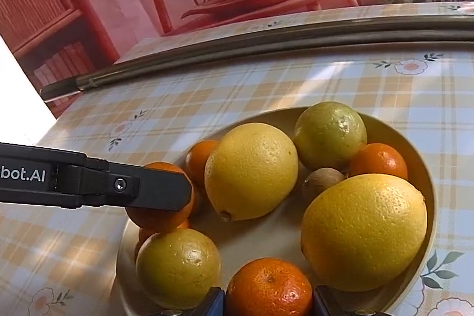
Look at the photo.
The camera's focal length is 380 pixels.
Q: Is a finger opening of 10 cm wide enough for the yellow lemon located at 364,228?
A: Yes.
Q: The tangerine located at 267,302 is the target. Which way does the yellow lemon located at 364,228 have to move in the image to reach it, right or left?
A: Left.
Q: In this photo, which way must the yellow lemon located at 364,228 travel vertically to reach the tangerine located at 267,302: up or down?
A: Down.
